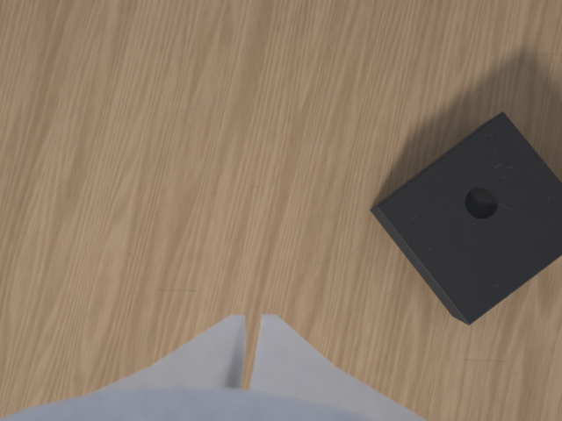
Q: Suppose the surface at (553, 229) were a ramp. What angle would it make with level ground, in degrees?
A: Approximately 0°
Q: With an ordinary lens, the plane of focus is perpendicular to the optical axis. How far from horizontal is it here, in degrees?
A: Approximately 4°
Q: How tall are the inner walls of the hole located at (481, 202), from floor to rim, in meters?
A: Approximately 0.004 m
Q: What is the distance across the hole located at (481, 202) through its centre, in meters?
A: Approximately 0.016 m
